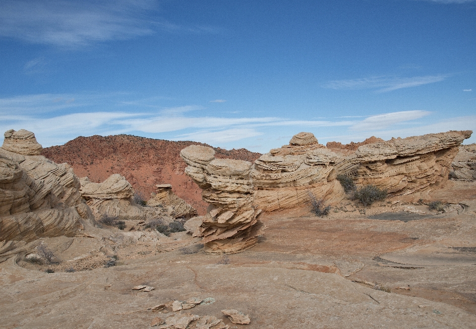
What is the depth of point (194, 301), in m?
5.152
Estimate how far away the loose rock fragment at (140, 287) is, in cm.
616.2
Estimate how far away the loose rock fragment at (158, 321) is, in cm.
444.5
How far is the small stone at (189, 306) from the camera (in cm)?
495.7
